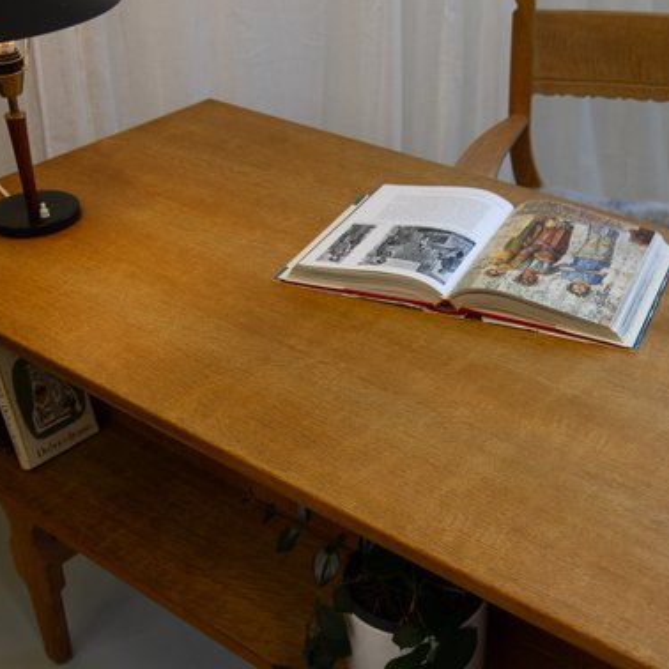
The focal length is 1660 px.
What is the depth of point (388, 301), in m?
2.208
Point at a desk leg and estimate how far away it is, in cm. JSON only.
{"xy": [43, 581], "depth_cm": 249.0}
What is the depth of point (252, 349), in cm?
210.6
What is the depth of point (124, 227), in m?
2.372
